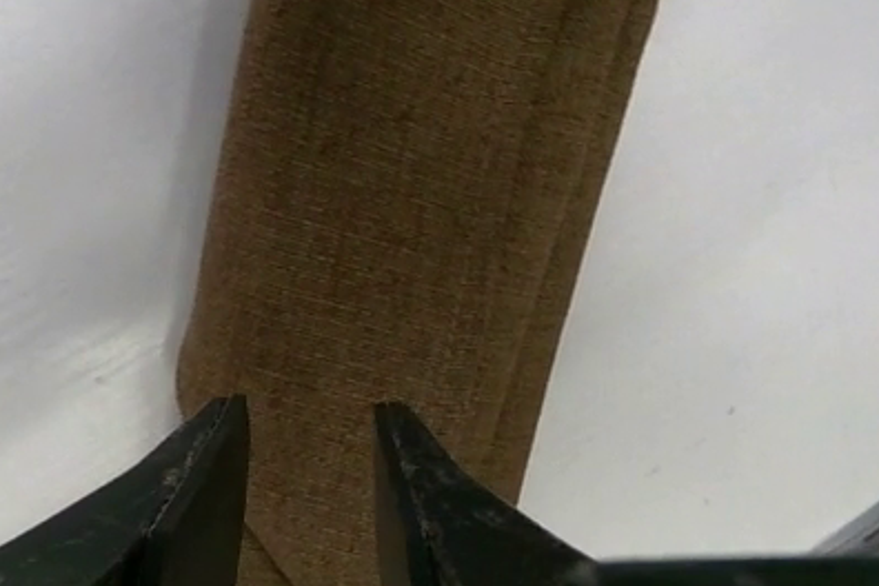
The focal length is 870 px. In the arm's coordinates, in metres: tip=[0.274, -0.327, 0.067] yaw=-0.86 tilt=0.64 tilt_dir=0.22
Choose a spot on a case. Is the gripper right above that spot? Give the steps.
Case: at (436, 156)
Going straight down, the gripper lands at: (255, 344)
Gap right in the picture ≈ 0.041 m
Gap up in the picture ≈ 0.036 m
Picture right, in the arm's axes = (cos(yaw), sin(yaw)) = (cos(-0.86), sin(-0.86)) = (0.652, -0.758)
Picture up, in the arm's axes = (-sin(yaw), cos(yaw)) = (0.758, 0.652)
Move = gap right × picture right + gap up × picture up = 0.041 × (0.652, -0.758) + 0.036 × (0.758, 0.652) = (0.054, -0.008) m
Target = tip + move = (0.274, -0.327) + (0.054, -0.008) = (0.328, -0.335) m
Length of the move = √(0.054² + (-0.008)²) = 0.055 m
Lined up (within 0.02 m)? 0.055 ≥ 0.02, so no
